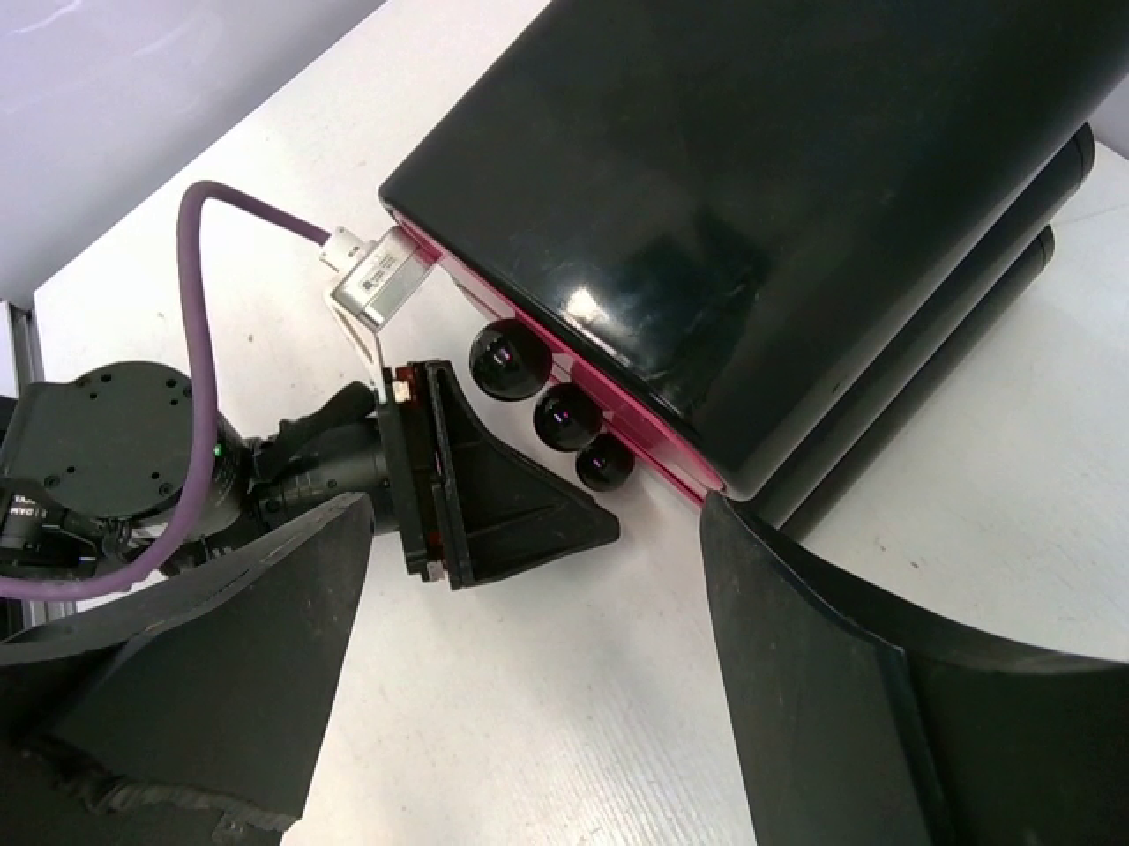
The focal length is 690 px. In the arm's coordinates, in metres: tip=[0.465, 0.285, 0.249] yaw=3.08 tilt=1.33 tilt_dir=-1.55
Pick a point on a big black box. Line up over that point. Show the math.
Big black box: at (794, 212)
Going straight down, the gripper lands at: (705, 645)
Offset right in the picture ≈ 0.064 m
Offset up in the picture ≈ 0.091 m
Picture right, in the arm's axes = (cos(yaw), sin(yaw)) = (cos(3.08), sin(3.08)) = (-0.998, 0.062)
Picture up, in the arm's axes = (-sin(yaw), cos(yaw)) = (-0.062, -0.998)
Move = offset right × picture right + offset up × picture up = 0.064 × (-0.998, 0.062) + 0.091 × (-0.062, -0.998) = (-0.070, -0.087) m
Target = tip + move = (0.465, 0.285) + (-0.070, -0.087) = (0.395, 0.198) m
Distance to move = √((-0.070)² + (-0.087)²) = 0.112 m
Lined up before the move (within 0.02 m)? 0.112 ≥ 0.02, so no
